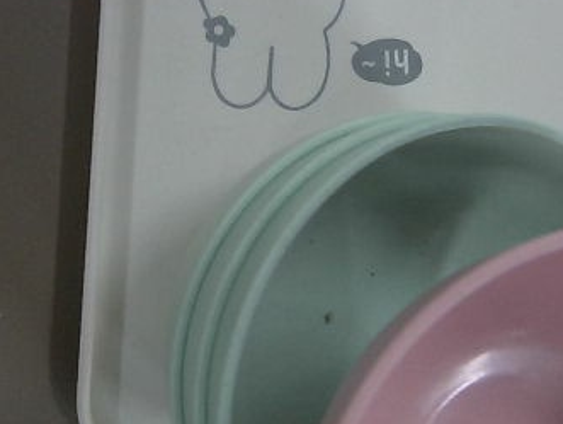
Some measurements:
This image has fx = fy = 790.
please estimate depth for the surface at 267,251
I need it in inches. Digits only.
Answer:
8.7
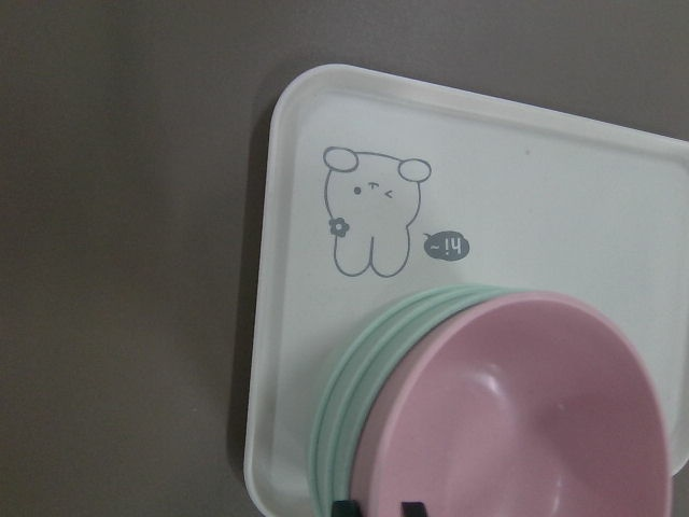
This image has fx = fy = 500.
please estimate depth for the surface at 648,489
I need it in inches. Digits only.
Answer:
8.4
